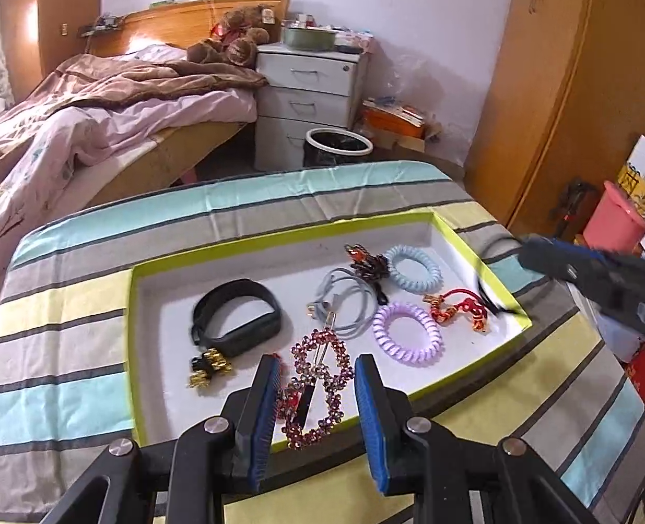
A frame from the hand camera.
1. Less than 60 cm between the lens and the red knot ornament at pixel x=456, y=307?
Yes
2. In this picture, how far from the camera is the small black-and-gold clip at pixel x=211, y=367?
18.3 cm
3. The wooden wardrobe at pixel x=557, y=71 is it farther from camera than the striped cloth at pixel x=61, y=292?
Yes
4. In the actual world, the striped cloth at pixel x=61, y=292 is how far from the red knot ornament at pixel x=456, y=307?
34.8 cm
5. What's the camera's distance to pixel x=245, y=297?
23.9 cm
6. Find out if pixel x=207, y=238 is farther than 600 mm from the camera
No
